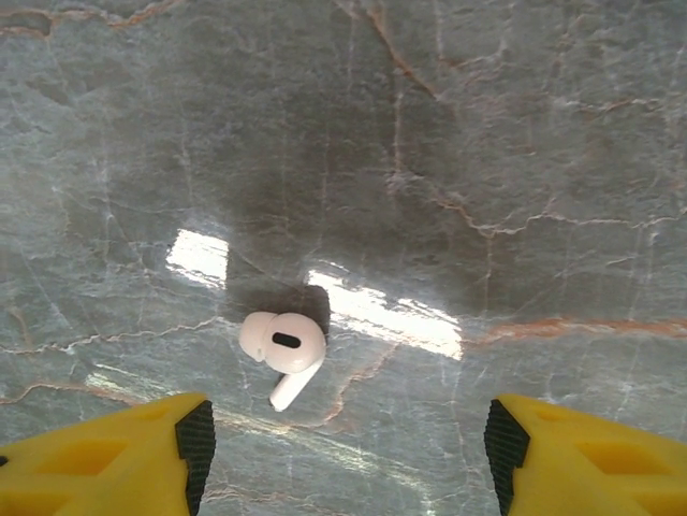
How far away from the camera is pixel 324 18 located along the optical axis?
87 mm

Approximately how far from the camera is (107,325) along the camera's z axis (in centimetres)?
12.0

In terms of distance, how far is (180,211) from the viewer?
0.346 feet

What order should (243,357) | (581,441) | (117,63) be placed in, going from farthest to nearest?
(243,357), (117,63), (581,441)

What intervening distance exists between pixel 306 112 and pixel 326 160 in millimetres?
12

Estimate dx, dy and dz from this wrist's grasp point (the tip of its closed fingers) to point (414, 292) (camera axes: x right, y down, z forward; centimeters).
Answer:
(1.7, -2.5, 1.6)

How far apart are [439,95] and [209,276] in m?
0.073

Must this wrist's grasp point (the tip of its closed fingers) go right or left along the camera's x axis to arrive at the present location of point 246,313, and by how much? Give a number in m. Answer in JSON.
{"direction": "left", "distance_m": 0.028}

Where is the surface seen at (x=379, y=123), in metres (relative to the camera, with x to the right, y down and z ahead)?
(0.007, -0.030, 0.095)

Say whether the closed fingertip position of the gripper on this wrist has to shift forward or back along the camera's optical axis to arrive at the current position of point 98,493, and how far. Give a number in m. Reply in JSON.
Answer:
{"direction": "back", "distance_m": 0.039}

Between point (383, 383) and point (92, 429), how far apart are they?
0.242ft

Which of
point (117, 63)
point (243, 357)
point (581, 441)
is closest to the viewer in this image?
point (581, 441)

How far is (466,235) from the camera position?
0.103 meters

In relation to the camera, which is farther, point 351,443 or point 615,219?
point 351,443

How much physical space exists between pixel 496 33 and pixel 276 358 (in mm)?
89

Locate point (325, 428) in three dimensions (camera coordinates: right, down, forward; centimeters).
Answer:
(-0.7, 5.3, 12.9)

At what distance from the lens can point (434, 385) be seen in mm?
120

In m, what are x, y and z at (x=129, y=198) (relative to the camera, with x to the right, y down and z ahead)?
(-0.055, -0.014, 0.105)

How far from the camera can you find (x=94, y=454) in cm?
7.0

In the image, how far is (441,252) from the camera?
105 mm

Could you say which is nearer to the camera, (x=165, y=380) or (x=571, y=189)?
(x=571, y=189)

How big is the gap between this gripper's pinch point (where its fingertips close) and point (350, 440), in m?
0.043

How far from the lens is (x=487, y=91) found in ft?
0.297

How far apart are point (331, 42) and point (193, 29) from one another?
3.0 cm

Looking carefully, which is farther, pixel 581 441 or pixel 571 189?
pixel 571 189

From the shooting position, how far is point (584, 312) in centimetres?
10.9

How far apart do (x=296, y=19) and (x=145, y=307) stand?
0.276 ft
